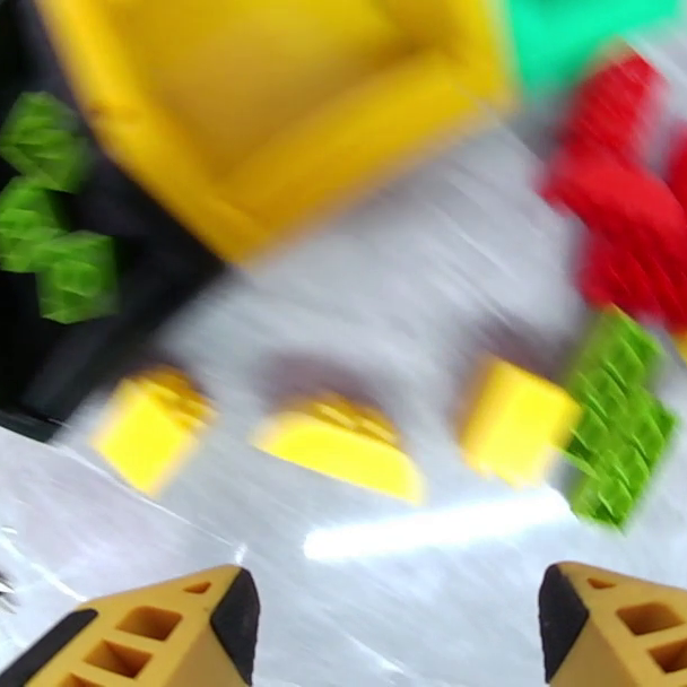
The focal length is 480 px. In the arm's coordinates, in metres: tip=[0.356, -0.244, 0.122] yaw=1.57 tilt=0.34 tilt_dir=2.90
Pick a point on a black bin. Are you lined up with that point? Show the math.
Black bin: pixel (8, 350)
Going straight down, the gripper lands at: (386, 452)
Error right in the image ≈ -0.169 m
Error up in the image ≈ 0.038 m
Image right, in the arm's axes = (cos(yaw), sin(yaw)) = (cos(1.57), sin(1.57)) = (0.001, 1.000)
Image up, in the arm's axes = (-sin(yaw), cos(yaw)) = (-1.000, 0.001)
Move = error right · image right + error up · image up = -0.169 · (0.001, 1.000) + 0.038 · (-1.000, 0.001) = (-0.038, -0.169) m
Target = tip + move = (0.356, -0.244) + (-0.038, -0.169) = (0.318, -0.413) m
Distance to move = √((-0.038)² + (-0.169)²) = 0.173 m
Lined up (within 0.02 m)? 0.173 ≥ 0.02, so no
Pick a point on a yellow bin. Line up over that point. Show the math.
Yellow bin: pixel (267, 103)
Going straight down, the gripper lands at: (386, 452)
Error right in the image ≈ -0.050 m
Error up in the image ≈ 0.139 m
Image right, in the arm's axes = (cos(yaw), sin(yaw)) = (cos(1.57), sin(1.57)) = (0.001, 1.000)
Image up, in the arm's axes = (-sin(yaw), cos(yaw)) = (-1.000, 0.001)
Move = error right · image right + error up · image up = -0.050 · (0.001, 1.000) + 0.139 · (-1.000, 0.001) = (-0.139, -0.050) m
Target = tip + move = (0.356, -0.244) + (-0.139, -0.050) = (0.217, -0.294) m
Distance to move = √((-0.139)² + (-0.050)²) = 0.148 m
Lined up before moving (within 0.02 m)? 0.148 ≥ 0.02, so no
